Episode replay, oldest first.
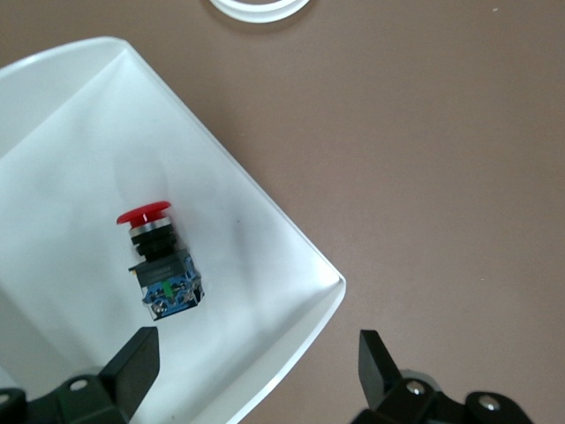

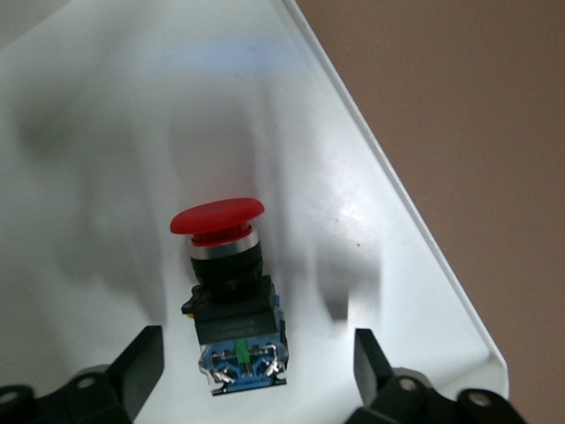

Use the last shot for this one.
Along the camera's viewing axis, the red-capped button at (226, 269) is 13.5 cm out.
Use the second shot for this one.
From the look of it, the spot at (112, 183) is 15.7 cm from the camera.
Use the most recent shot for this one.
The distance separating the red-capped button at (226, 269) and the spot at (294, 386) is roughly 8.1 cm.
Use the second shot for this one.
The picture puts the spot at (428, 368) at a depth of 17.1 cm.
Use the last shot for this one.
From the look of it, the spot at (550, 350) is 19.0 cm from the camera.
